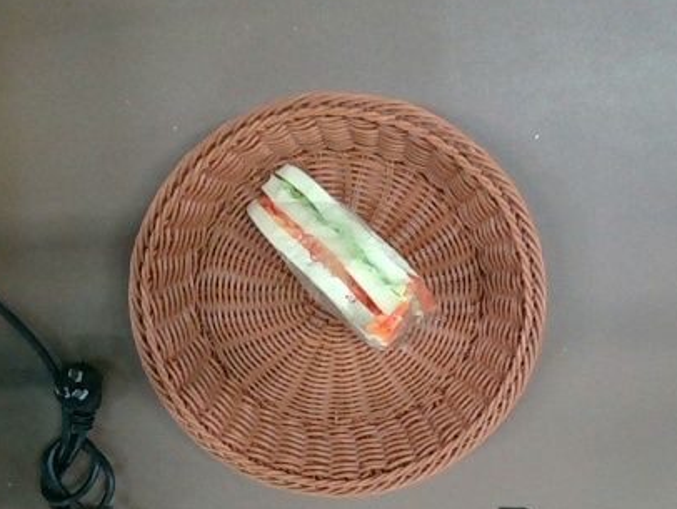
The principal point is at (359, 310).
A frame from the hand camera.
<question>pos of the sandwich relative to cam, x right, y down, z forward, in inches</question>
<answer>(-0.5, -1.4, 15.8)</answer>
